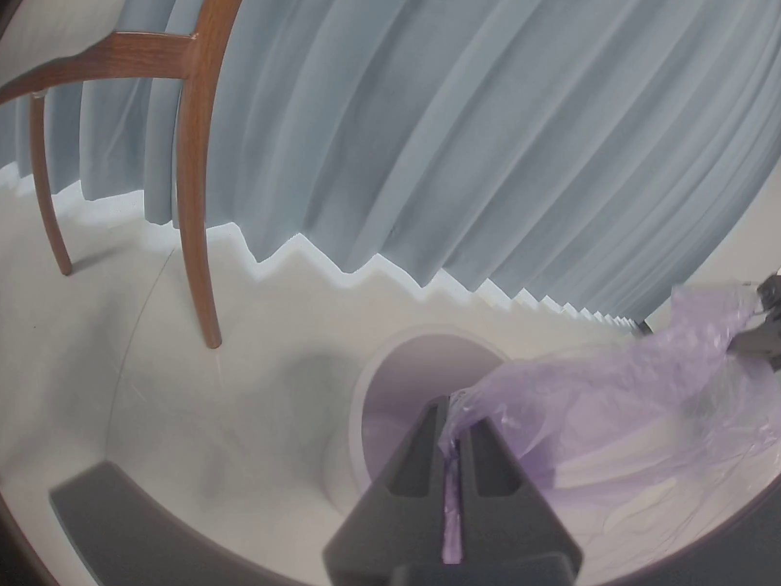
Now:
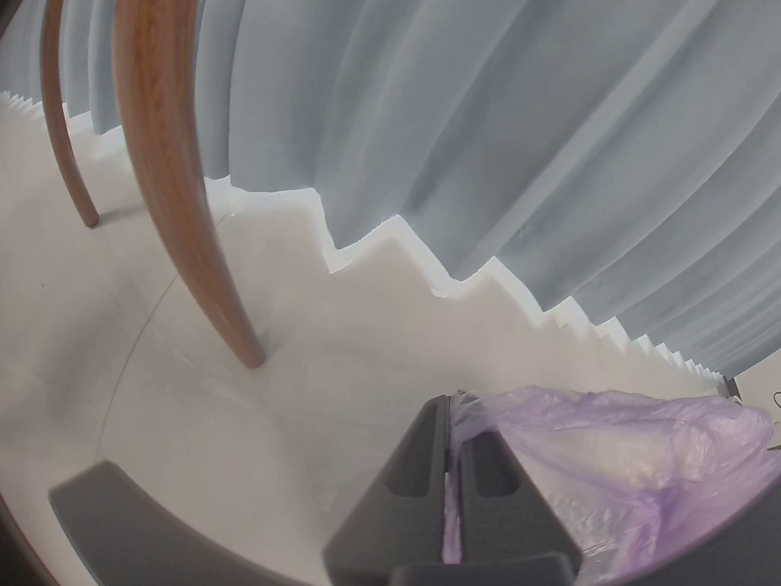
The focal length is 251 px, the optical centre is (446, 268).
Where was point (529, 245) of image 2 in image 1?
[400, 239]
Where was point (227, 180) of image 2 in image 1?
[170, 224]
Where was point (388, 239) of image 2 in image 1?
[294, 251]
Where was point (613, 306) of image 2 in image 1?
[480, 273]
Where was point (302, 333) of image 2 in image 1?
[244, 322]
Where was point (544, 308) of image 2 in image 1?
[421, 284]
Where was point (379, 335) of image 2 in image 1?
[297, 316]
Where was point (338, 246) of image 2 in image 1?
[258, 260]
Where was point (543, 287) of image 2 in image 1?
[416, 269]
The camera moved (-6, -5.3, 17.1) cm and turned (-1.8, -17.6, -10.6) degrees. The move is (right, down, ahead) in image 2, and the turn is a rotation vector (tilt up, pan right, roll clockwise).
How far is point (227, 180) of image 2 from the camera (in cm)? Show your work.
In image 1: (170, 224)
Lens distortion: too large to triangulate
Depth by eye ≈ 27.5 cm
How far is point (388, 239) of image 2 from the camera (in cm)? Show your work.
In image 1: (294, 251)
Lens distortion: too large to triangulate
Depth by eye ≈ 42.4 cm
